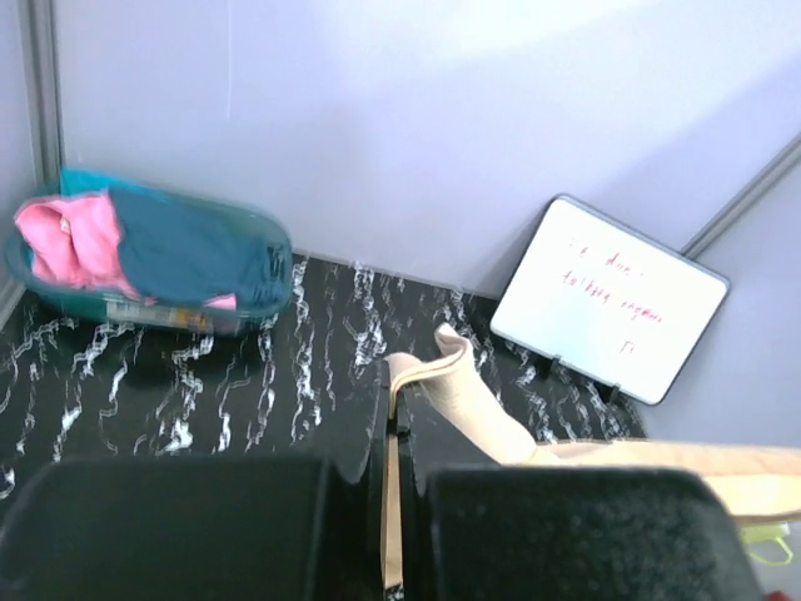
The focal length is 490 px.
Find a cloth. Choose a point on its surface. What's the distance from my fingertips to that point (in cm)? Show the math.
Where the fingertips would meet: pixel (396, 368), depth ≈ 14.9 cm
Cloth: pixel (182, 257), depth ≈ 68.3 cm
Ahead = object depth - fingertip depth = 68.3 - 14.9 = 53.4 cm
Right of the fingertips ≈ -30.8 cm
Down from the fingertips ≈ -8.7 cm
Total distance = sqrt(ahead^2 + right^2 + down^2) = sqrt(53.4^2 + (-30.8)^2 + (-8.7)^2) = 62.3 cm
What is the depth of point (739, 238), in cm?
96.9
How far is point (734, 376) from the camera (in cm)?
93.0
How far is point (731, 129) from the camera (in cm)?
86.1
